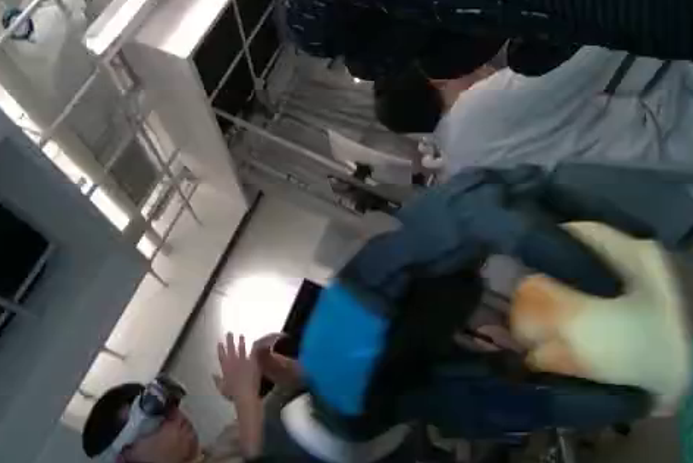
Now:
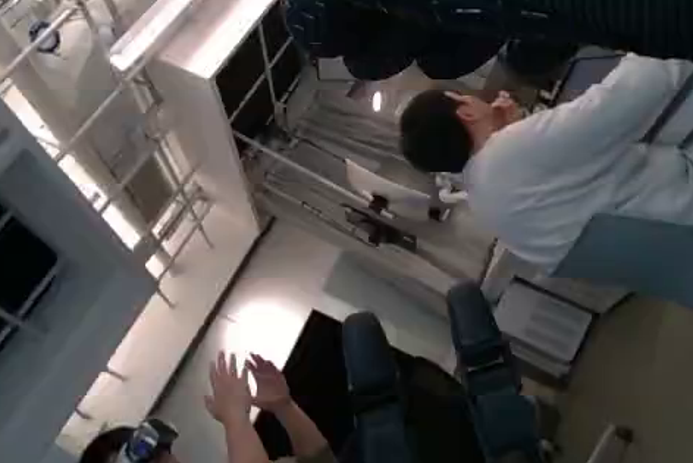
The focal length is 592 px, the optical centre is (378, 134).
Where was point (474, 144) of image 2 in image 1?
[445, 105]
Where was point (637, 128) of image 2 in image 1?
[596, 80]
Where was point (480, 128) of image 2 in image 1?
[450, 89]
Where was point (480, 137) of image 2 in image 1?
[450, 97]
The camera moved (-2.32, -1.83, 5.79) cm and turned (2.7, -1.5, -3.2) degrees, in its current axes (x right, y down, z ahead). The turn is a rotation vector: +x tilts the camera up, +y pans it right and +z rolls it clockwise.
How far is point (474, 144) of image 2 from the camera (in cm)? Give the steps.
Same point in image 1: (445, 105)
Lens distortion: small
Corrected for the turn = (445, 105) rotated by (-2.7, 1.5, 3.2) degrees = (461, 137)
Shift in x = 461 - 474 = -13 px
Pixels from centre = 461 - 378 = 83 px
Depth = (focal length * move right - pixels from centre * move ahead) / shift = (592 * (-2.32) - 83 * 5.79) / (-13) = (-1373.44 - 480.57) / (-13) = -1854.01 / (-13) = 142.6 cm
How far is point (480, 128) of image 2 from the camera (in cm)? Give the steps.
Same point in image 1: (450, 89)
Lens distortion: small
Corrected for the turn = (450, 89) rotated by (-2.7, 1.5, 3.2) degrees = (467, 121)
Shift in x = 467 - 480 = -13 px
Pixels from centre = 467 - 378 = 89 px
Depth = (focal length * move right - pixels from centre * move ahead) / shift = (592 * (-2.32) - 89 * 5.79) / (-13) = (-1373.44 - 515.31) / (-13) = -1888.75 / (-13) = 145.3 cm
